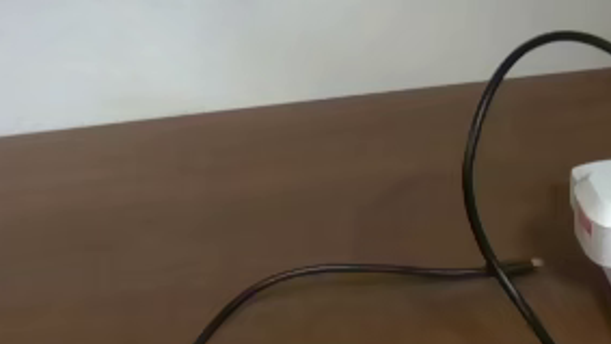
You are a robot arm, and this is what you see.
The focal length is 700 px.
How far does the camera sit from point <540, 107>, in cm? 55.6
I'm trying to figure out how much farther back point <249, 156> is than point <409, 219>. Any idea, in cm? 11.1
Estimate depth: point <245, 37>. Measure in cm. 60.8
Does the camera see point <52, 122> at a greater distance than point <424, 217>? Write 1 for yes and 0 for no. 1
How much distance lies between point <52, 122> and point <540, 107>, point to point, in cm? 43.1
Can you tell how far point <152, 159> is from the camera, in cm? 57.7
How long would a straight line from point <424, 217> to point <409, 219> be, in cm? 1.0
